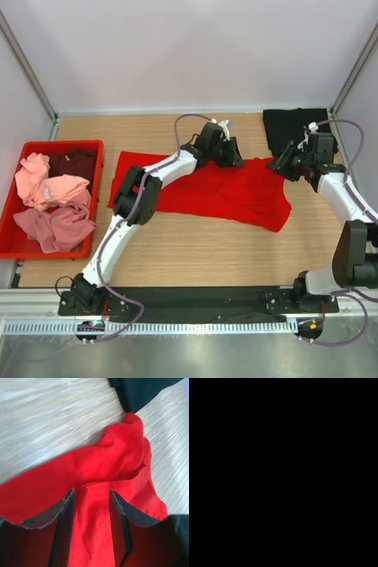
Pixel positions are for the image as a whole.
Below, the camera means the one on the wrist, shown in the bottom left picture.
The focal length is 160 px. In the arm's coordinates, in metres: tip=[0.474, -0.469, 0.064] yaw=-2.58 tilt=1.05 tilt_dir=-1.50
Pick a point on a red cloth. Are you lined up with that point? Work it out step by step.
Red cloth: pixel (100, 460)
Where the gripper would land if lowered straight down: (75, 489)
Error right in the picture ≈ 0.030 m
Error up in the picture ≈ 0.033 m
Picture right, in the arm's axes = (cos(yaw), sin(yaw)) = (cos(-2.58), sin(-2.58)) = (-0.846, -0.533)
Picture up, in the arm's axes = (-sin(yaw), cos(yaw)) = (0.533, -0.846)
Move = error right * picture right + error up * picture up = 0.030 * (-0.846, -0.533) + 0.033 * (0.533, -0.846) = (-0.008, -0.044) m
Goal = tip + move = (0.474, -0.469) + (-0.008, -0.044) = (0.466, -0.513) m
Length of the move = sqrt((-0.008)^2 + (-0.044)^2) = 0.045 m
Lined up (within 0.02 m)? 0.045 >= 0.02, so no
